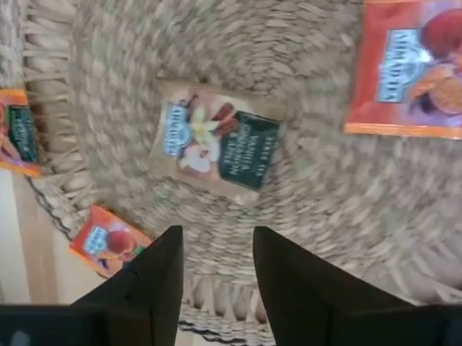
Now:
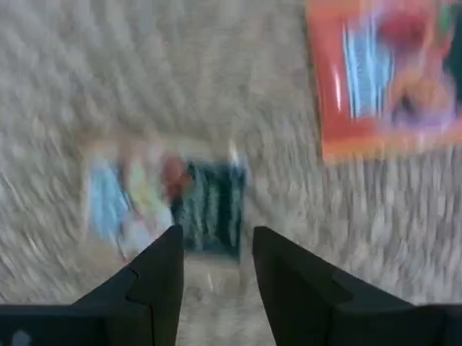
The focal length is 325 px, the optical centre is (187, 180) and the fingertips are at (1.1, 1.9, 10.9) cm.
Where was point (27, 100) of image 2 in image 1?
[127, 43]
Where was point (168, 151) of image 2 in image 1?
[224, 100]
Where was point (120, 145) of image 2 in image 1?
[190, 88]
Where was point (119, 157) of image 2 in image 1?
[188, 97]
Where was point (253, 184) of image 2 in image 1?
[285, 137]
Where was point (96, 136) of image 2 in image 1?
[173, 78]
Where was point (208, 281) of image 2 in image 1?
[236, 198]
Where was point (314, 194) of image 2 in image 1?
[330, 153]
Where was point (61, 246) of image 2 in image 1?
[138, 152]
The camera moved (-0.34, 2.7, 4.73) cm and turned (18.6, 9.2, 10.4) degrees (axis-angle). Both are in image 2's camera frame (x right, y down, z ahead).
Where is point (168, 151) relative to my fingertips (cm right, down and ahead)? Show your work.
In image 1: (224, 100)
Lens distortion: small
Without the rotation = (224, 100) rotated by (-18.6, -9.2, -10.4) degrees = (166, 206)
Shift in y = 206 - 151 = 55 px
Pixels from centre = 206 - 180 = 26 px
Depth = (focal length * move down - pixels from centre * move ahead) / shift = (325 * 2.7 - 26 * 4.73) / 55 = (877.5 - 122.98) / 55 = 754.52 / 55 = 13.7 cm
Right of the camera = (x - centre x) * depth / focal length = (168 - 187) * 13.7 / 325 = -0.8 cm
Down from the camera = (y - centre y) * depth / focal length = (151 - 180) * 13.7 / 325 = -1.2 cm
Offset = (right, down, depth) - fingertips = (-0.8, -1.2, 13.7) - (1.1, 1.9, 10.9) = (-1.9, -3.1, 2.8) cm
Would closing now pinch that exact spot? no
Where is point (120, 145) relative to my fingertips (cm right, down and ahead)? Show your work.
In image 1: (190, 88)
Lens distortion: small
Without the rotation = (190, 88) rotated by (-18.6, -9.2, -10.4) degrees = (131, 201)
Shift in y = 201 - 145 = 56 px
Pixels from centre = 201 - 180 = 21 px
Depth = (focal length * move down - pixels from centre * move ahead) / shift = (325 * 2.7 - 21 * 4.73) / 56 = (877.5 - 99.33) / 56 = 778.17 / 56 = 13.9 cm
Right of the camera = (x - centre x) * depth / focal length = (120 - 187) * 13.9 / 325 = -2.9 cm
Down from the camera = (y - centre y) * depth / focal length = (145 - 180) * 13.9 / 325 = -1.5 cm
Offset = (right, down, depth) - fingertips = (-2.9, -1.5, 13.9) - (1.1, 1.9, 10.9) = (-4.0, -3.4, 3.0) cm
Would closing now pinch that exact spot? no
